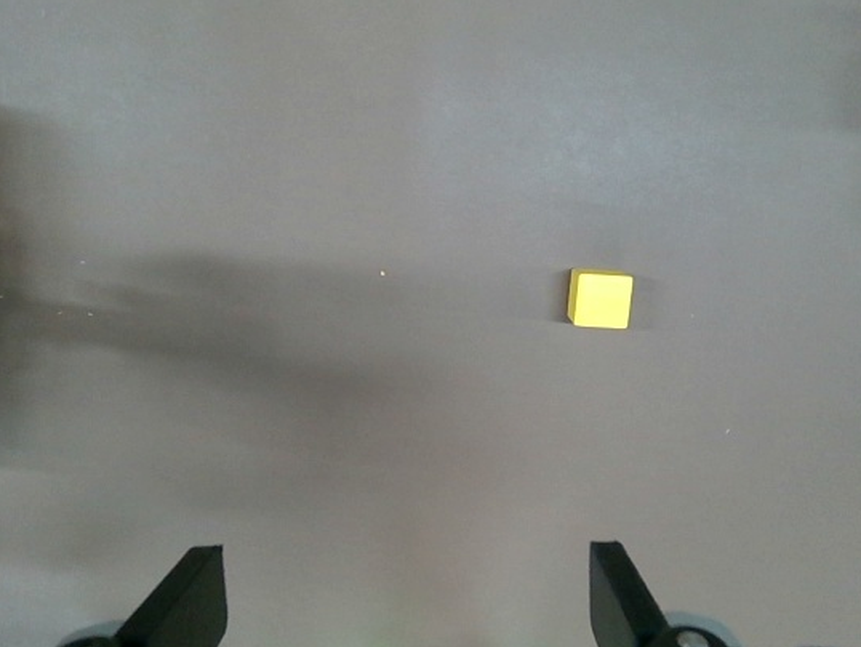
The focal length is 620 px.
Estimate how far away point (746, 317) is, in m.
0.614
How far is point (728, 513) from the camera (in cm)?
65.8
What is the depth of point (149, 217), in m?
0.625
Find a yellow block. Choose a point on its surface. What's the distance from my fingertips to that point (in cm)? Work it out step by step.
Where the fingertips would meet: pixel (407, 554), depth ≈ 16.4 cm
Yellow block: pixel (599, 293), depth ≈ 57.1 cm
Forward = object depth - fingertip depth = 57.1 - 16.4 = 40.7 cm
Right of the fingertips ≈ 15.0 cm
Down from the fingertips ≈ -9.2 cm
Distance = √(forward² + right² + down²) = √(40.7² + 15.0² + (-9.2)²) = 44.3 cm
